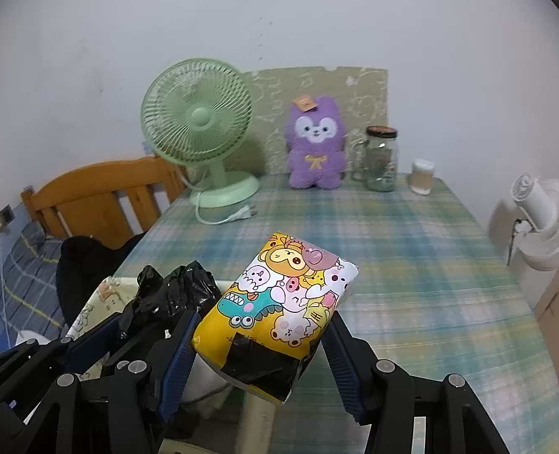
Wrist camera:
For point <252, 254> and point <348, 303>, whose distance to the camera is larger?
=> point <252, 254>
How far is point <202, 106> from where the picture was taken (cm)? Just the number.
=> 40.4
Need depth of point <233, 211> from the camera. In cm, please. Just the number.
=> 53.4
